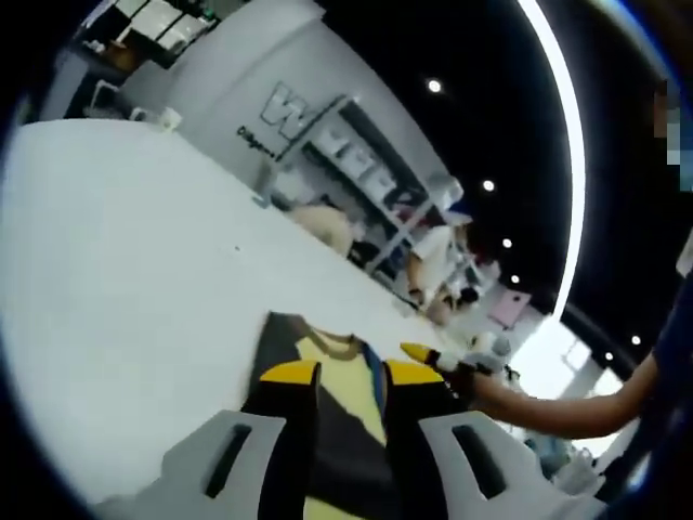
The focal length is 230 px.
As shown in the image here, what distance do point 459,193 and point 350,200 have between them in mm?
1553

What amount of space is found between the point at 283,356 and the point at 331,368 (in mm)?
77

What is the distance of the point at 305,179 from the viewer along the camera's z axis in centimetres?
254.8

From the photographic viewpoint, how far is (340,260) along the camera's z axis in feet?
3.48

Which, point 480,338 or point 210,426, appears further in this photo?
point 480,338

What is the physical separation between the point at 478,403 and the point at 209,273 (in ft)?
1.42

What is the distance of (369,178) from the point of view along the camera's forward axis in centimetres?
225.2

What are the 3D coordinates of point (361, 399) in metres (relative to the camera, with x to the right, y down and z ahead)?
(0.012, 0.180, 0.262)

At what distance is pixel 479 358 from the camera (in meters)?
0.29

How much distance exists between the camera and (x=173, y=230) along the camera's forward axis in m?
0.24

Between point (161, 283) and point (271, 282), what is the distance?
0.689ft

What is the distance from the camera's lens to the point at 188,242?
0.850 feet

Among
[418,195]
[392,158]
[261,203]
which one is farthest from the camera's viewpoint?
[418,195]

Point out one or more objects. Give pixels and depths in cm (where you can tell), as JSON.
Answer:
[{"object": "yellow-and-grey garment", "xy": [336, 374], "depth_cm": 27.1}, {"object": "white desk", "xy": [119, 270]}]

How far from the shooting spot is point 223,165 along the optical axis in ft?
6.89

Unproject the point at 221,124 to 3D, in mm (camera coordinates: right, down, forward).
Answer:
(-1405, -1479, 1857)

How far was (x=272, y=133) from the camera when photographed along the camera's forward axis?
7.141ft

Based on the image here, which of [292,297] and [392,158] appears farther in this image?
[392,158]
